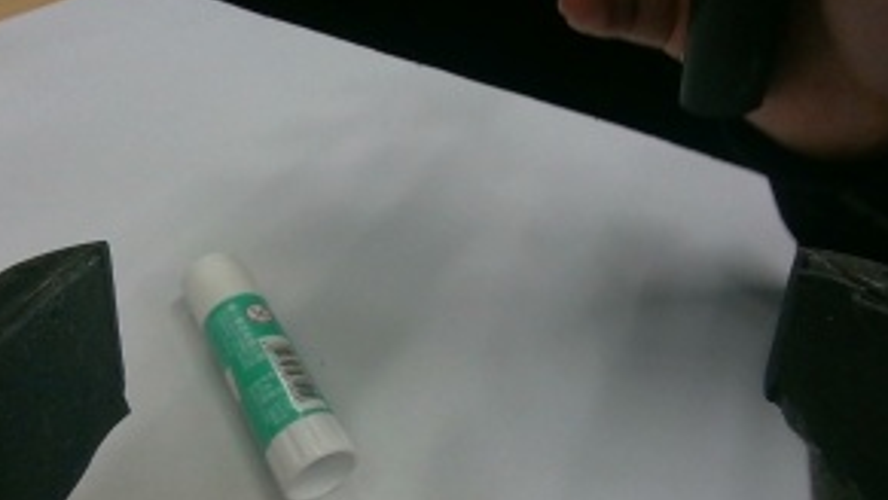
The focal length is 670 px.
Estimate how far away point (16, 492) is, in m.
0.065
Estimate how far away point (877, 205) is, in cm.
21.1
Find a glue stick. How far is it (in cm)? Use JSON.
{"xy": [270, 373], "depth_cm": 21.2}
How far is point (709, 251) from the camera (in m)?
0.341
